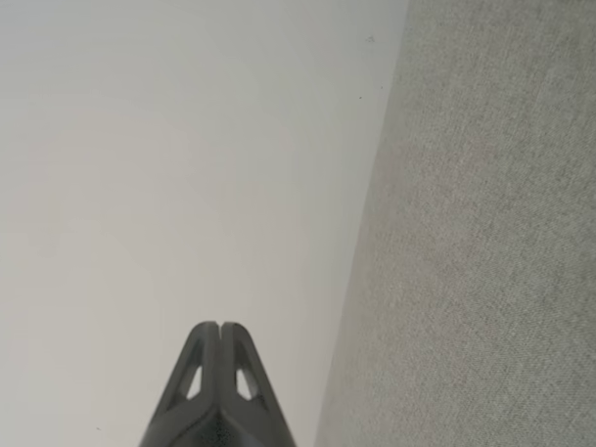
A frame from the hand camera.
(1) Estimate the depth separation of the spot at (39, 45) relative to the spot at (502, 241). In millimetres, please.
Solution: 256 millimetres
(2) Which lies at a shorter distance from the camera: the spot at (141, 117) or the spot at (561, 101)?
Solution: The spot at (561, 101)
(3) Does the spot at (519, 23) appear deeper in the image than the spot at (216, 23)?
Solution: No
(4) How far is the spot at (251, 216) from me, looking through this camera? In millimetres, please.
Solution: 580 millimetres
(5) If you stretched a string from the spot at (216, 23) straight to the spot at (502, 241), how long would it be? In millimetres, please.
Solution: 404 millimetres
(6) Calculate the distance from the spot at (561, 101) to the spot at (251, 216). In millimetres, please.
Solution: 417 millimetres
